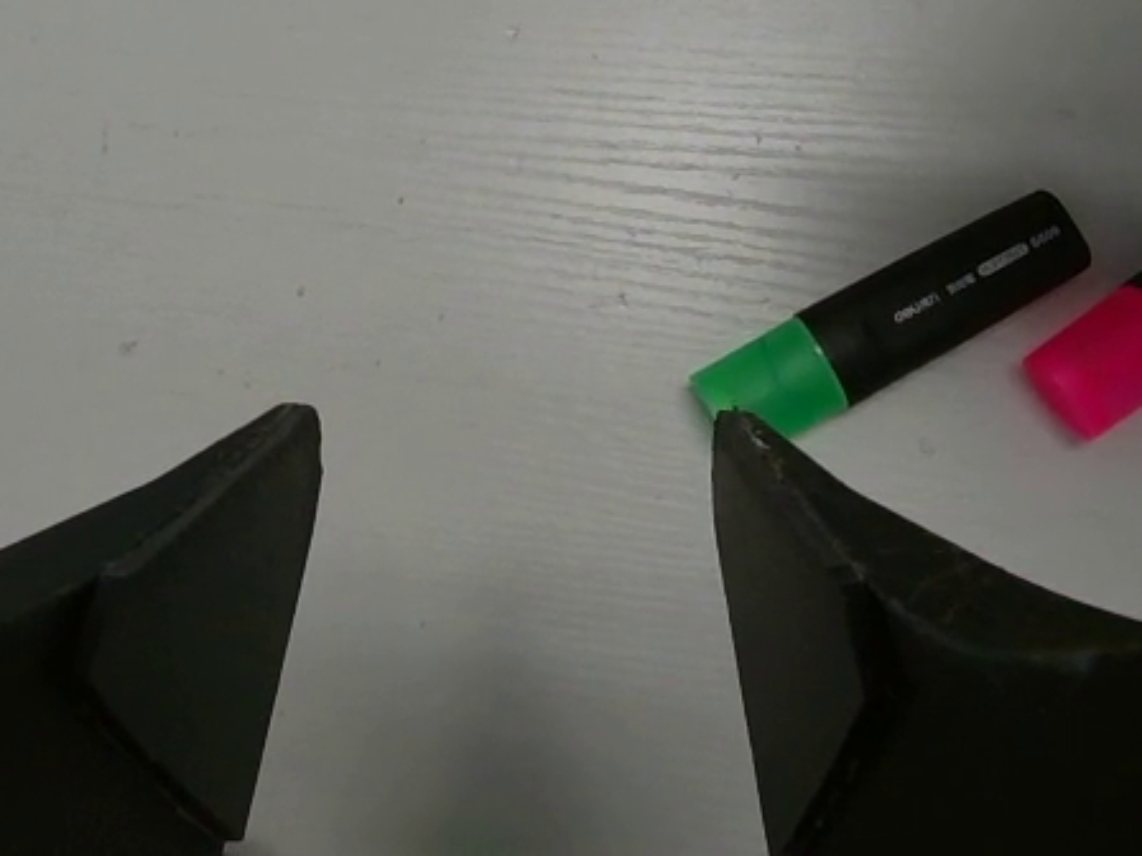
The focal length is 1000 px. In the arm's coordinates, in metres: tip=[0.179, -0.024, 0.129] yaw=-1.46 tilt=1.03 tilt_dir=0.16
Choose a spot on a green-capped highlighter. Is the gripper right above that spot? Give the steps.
Green-capped highlighter: at (893, 329)
Where the gripper would land: (566, 443)
Error right in the image ~ 0.084 m
Error up in the image ~ 0.028 m
Image right, in the arm's axes = (cos(yaw), sin(yaw)) = (cos(-1.46), sin(-1.46)) = (0.111, -0.994)
Image up, in the arm's axes = (-sin(yaw), cos(yaw)) = (0.994, 0.111)
Move = error right * image right + error up * image up = 0.084 * (0.111, -0.994) + 0.028 * (0.994, 0.111) = (0.037, -0.080) m
Target = tip + move = (0.179, -0.024) + (0.037, -0.080) = (0.216, -0.104) m
Distance to move = sqrt(0.037**2 + (-0.080)**2) = 0.088 m
Lined up (within 0.02 m)? 0.088 >= 0.02, so no
